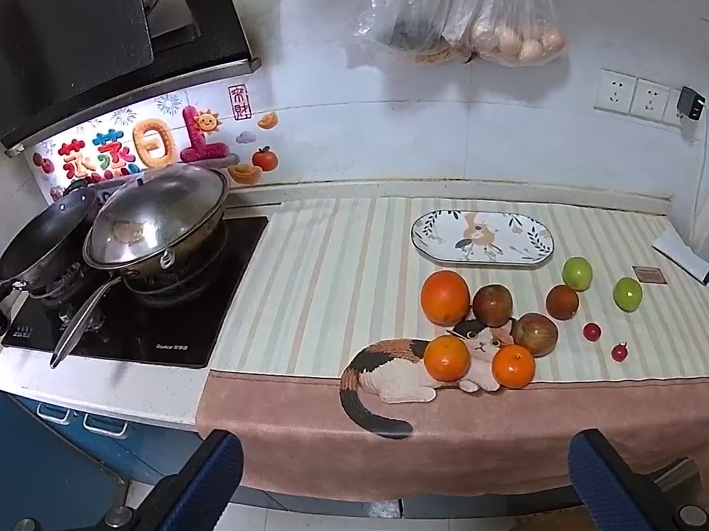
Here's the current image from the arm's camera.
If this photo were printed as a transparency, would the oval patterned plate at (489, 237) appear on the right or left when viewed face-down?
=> left
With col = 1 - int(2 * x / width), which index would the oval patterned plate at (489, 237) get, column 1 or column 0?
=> column 0
